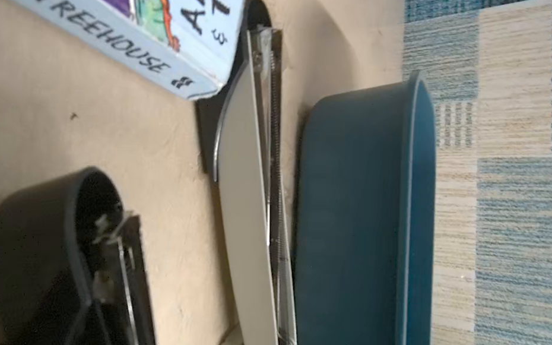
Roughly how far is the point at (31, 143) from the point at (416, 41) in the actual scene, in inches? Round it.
29

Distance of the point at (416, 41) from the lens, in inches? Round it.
29

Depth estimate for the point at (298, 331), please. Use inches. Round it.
10

